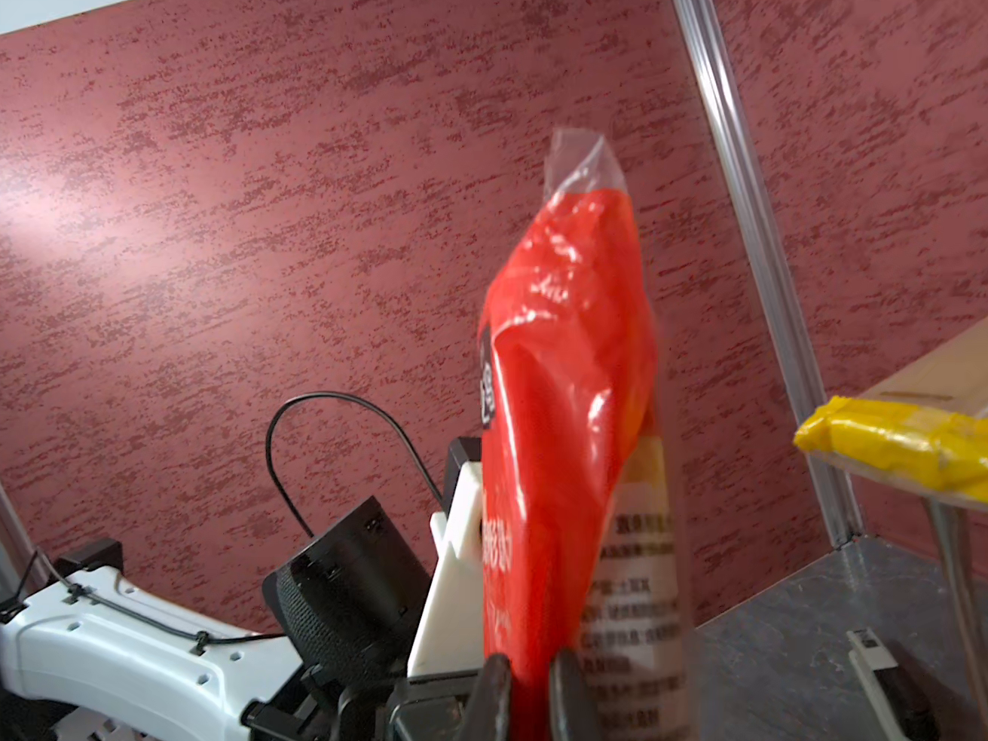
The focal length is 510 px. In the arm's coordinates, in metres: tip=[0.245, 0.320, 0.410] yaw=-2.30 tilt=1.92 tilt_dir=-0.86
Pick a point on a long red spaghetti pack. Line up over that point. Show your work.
Long red spaghetti pack: at (579, 553)
Going straight down, the gripper lands at: (517, 682)
Error right in the picture ≈ 0.018 m
Error up in the picture ≈ -0.004 m
Picture right, in the arm's axes = (cos(yaw), sin(yaw)) = (cos(-2.30), sin(-2.30)) = (-0.666, -0.746)
Picture up, in the arm's axes = (-sin(yaw), cos(yaw)) = (0.746, -0.666)
Move = error right · picture right + error up · picture up = 0.018 · (-0.666, -0.746) + (-0.004) · (0.746, -0.666) = (-0.015, -0.011) m
Goal = tip + move = (0.245, 0.320) + (-0.015, -0.011) = (0.230, 0.309) m
Distance to move = √((-0.015)² + (-0.011)²) = 0.019 m
Lined up before moving (within 0.02 m)? 0.019 < 0.02, so yes
